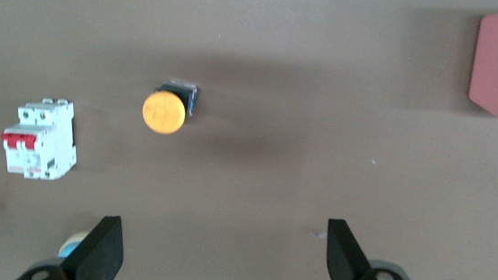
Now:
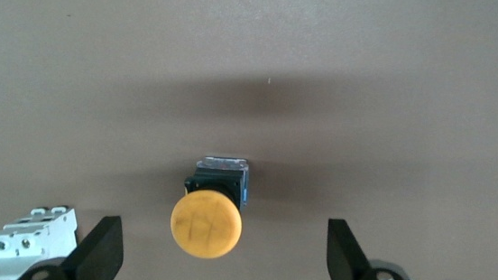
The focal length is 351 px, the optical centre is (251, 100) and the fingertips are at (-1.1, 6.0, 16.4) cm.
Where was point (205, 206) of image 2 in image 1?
[165, 100]
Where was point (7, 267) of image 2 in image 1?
[28, 128]
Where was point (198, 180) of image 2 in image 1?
[163, 89]
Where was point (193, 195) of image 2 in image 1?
[158, 93]
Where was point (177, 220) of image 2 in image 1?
[147, 107]
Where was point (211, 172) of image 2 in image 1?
[172, 87]
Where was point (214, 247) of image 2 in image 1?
[167, 125]
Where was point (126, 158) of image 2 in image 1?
[114, 72]
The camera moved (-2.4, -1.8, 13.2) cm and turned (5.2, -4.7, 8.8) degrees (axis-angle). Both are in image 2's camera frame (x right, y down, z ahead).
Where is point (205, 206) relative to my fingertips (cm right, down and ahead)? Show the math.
Match in image 1: (165, 100)
Lens distortion: small
Without the rotation = (165, 100) rotated by (-5.2, 4.7, -8.8) degrees = (198, 142)
Shift in y = 142 − 206 = -64 px
Pixels from centre = 142 − 100 = 42 px
Depth = (focal length × move down − pixels from centre × move ahead) / shift = (351 × (-1.8) − 42 × 13.2) / (-64) = (-631.8 − 554.4) / (-64) = -1186.2 / (-64) = 18.5 cm
Right of the camera = (x − centre x) × depth / focal length = (205 − 251) × 18.5 / 351 = -2.4 cm
Down from the camera = (y − centre y) × depth / focal length = (206 − 100) × 18.5 / 351 = 5.6 cm
Offset = (right, down, depth) − fingertips = (-2.4, 5.6, 18.5) − (-1.1, 6.0, 16.4) = (-1.3, -0.4, 2.1) cm
Would the fingertips close on that exact spot? no
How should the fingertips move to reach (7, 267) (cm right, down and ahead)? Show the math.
Match in image 1: (28, 128)
Lens distortion: small
Without the rotation = (28, 128) rotated by (-5.2, 4.7, -8.8) degrees = (72, 189)
Shift in y = 189 − 267 = -78 px
Pixels from centre = 189 − 100 = 89 px
Depth = (focal length × move down − pixels from centre × move ahead) / shift = (351 × (-1.8) − 89 × 13.2) / (-78) = (-631.8 − 1174.8) / (-78) = -1806.6 / (-78) = 23.2 cm
Right of the camera ≈ -16.4 cm
Down from the camera ≈ 11.1 cm
Offset = (right, down, depth) − fingertips = (-16.4, 11.1, 23.2) − (-1.1, 6.0, 16.4) = (-15.3, 5.1, 6.8) cm
Would the fingertips close on that exact spot? no
